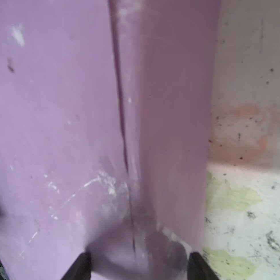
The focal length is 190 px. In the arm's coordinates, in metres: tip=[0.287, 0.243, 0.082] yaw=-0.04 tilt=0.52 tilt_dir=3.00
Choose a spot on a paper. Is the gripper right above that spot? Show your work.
Paper: pixel (47, 90)
Spot straight below the gripper: (137, 264)
Gap right in the image ≈ -0.027 m
Gap up in the image ≈ 0.076 m
Image right, in the arm's axes = (cos(yaw), sin(yaw)) = (cos(-0.04), sin(-0.04)) = (0.999, -0.040)
Image up, in the arm's axes = (-sin(yaw), cos(yaw)) = (0.040, 0.999)
Move = gap right × image right + gap up × image up = -0.027 × (0.999, -0.040) + 0.076 × (0.040, 0.999) = (-0.024, 0.077) m
New position = tip + move = (0.287, 0.243) + (-0.024, 0.077) = (0.263, 0.320) m
Length of the move = √((-0.024)² + 0.077²) = 0.081 m
Lined up (within 0.02 m)? 0.081 ≥ 0.02, so no
